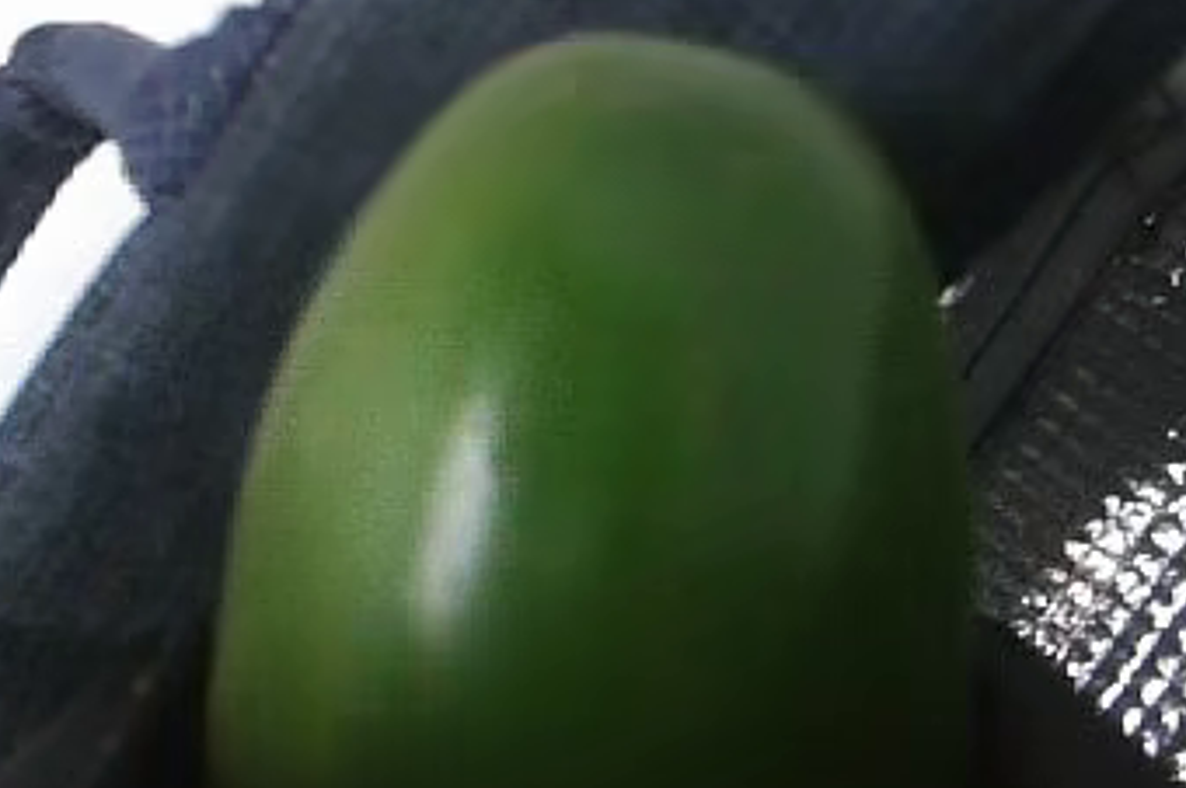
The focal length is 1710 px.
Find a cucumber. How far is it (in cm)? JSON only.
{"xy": [587, 713], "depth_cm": 8.5}
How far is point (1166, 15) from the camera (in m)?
0.103
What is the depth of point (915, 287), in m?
0.094
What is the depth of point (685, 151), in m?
0.089
